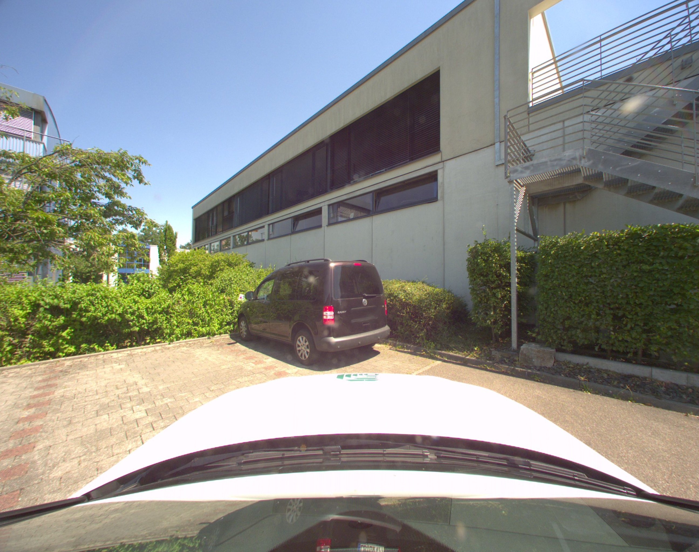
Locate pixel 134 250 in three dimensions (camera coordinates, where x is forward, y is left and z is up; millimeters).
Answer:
(8102, 6821, 723)

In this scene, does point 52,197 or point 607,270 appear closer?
point 607,270

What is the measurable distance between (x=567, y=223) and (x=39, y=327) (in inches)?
429

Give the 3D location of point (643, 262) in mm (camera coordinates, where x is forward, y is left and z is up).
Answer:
(3492, -3858, 162)

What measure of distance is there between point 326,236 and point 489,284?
8.16m

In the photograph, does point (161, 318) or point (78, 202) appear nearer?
point (161, 318)

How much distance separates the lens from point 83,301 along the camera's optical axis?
16.9 feet

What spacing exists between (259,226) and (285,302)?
42.6 ft

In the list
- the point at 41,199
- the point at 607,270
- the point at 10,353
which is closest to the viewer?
the point at 607,270

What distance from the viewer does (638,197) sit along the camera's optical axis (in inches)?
168

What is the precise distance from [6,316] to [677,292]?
1044cm

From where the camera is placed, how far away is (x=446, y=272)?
25.9ft

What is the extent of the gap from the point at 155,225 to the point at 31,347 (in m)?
4.91

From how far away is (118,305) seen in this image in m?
5.57

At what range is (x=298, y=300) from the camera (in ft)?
16.2

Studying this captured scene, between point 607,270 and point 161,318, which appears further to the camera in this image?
point 161,318

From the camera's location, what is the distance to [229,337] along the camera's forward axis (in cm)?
678

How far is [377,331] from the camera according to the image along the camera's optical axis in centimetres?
483

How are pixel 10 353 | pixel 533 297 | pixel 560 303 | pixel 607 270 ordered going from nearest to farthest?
pixel 607 270
pixel 560 303
pixel 533 297
pixel 10 353

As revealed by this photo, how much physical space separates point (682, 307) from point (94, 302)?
9.56 meters

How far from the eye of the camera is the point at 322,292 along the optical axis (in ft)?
14.3

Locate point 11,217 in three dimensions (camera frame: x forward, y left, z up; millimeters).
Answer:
(6261, 8214, 1356)

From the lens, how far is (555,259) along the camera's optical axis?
416 centimetres
